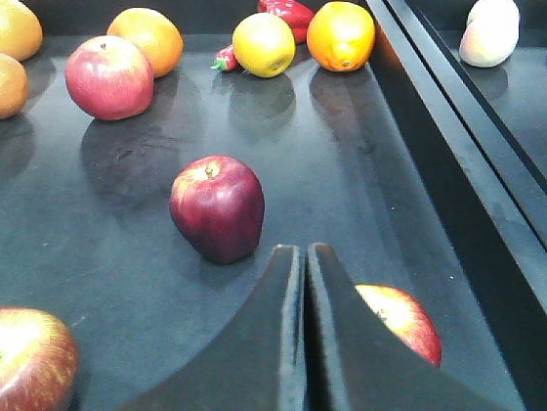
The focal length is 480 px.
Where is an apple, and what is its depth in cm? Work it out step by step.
Pixel: (109, 73)
Edge pixels: (109, 35), (109, 119)
Size in pixels = 119 - 35 = 84 px
Physical size ≈ 9.6 cm
Distance = focal length × physical size / size in pixels = 480 × 9.6 / 84 = 54.9 cm
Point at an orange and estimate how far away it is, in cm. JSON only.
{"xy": [144, 26], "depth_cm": 61.3}
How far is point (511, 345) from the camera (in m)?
0.333
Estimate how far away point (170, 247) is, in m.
0.420
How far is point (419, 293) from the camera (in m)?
0.386
